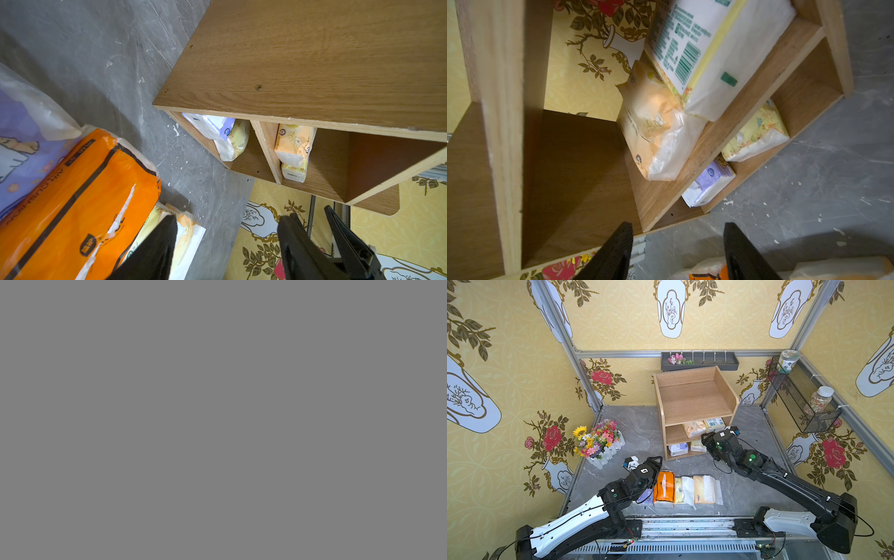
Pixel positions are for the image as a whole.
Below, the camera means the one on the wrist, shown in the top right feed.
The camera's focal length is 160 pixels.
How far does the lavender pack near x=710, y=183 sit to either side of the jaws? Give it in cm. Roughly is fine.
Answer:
right: 6
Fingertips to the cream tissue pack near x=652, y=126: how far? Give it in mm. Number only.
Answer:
95
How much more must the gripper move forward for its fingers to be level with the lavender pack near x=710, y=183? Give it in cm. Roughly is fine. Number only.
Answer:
16
